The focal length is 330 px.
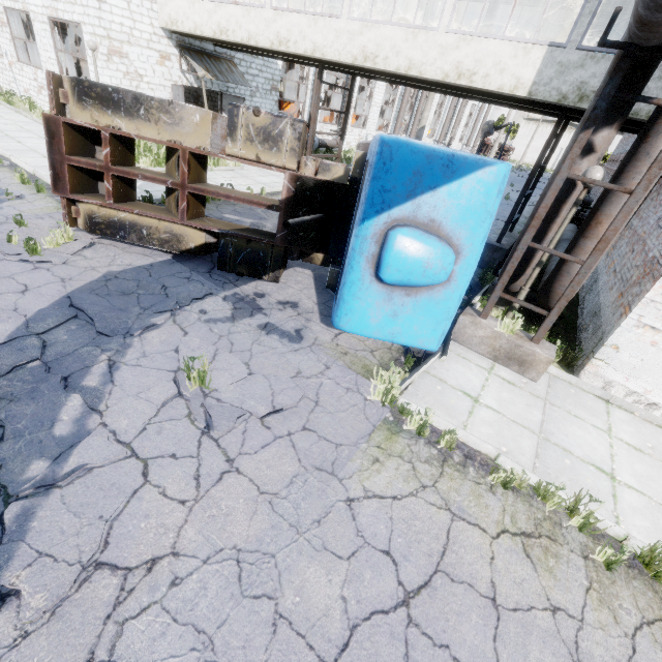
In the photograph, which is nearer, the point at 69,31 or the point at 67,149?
the point at 67,149

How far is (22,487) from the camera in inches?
122

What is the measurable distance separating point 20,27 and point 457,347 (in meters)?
36.1

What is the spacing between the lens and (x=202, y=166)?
6824 millimetres

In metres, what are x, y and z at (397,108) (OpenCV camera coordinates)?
(6.58, -21.97, 32.62)

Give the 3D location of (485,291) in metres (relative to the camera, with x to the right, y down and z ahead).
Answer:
(4.23, -1.09, 9.06)

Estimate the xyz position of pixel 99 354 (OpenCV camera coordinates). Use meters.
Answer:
(-3.24, 0.33, 4.64)

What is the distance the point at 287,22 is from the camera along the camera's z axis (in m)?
11.1

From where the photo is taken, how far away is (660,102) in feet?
13.9

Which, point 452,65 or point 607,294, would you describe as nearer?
point 607,294

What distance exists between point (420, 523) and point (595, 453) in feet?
10.9

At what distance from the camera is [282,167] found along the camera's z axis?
6316mm

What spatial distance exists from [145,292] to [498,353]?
22.0 ft

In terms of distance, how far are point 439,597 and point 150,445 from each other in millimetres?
3316

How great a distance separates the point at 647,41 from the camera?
3986 mm

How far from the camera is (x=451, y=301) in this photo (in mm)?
4918

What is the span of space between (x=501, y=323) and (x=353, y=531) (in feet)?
16.3

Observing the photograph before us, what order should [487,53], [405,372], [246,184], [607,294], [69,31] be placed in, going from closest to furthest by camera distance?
1. [405,372]
2. [607,294]
3. [487,53]
4. [246,184]
5. [69,31]

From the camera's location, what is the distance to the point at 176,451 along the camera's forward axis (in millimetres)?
3713

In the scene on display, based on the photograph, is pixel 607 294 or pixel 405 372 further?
pixel 607 294

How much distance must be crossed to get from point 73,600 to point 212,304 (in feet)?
14.5

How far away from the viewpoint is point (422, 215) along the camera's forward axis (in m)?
4.40

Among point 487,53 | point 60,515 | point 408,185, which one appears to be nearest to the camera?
point 60,515
